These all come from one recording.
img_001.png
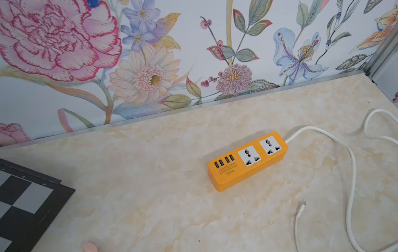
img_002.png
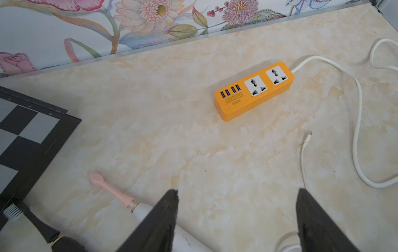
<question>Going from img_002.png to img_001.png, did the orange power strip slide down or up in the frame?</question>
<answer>Down</answer>
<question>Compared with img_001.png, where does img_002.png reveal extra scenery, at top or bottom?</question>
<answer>Bottom</answer>
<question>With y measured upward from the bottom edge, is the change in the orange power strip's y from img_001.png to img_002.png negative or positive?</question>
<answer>Positive</answer>
